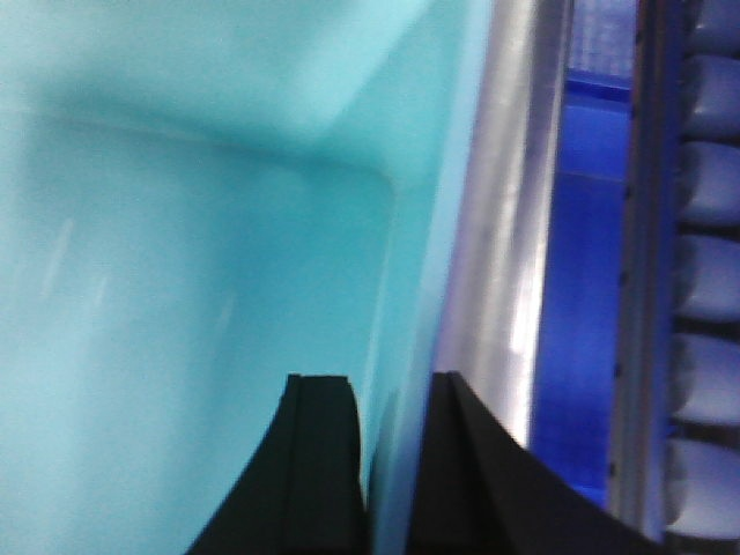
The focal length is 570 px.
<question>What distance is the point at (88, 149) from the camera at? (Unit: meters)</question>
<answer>Roughly 0.208 m.</answer>
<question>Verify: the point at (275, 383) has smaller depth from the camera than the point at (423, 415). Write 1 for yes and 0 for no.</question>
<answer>0</answer>
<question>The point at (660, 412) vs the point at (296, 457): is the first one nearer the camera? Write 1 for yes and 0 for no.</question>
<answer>0</answer>
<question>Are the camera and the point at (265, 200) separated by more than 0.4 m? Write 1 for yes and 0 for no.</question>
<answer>0</answer>
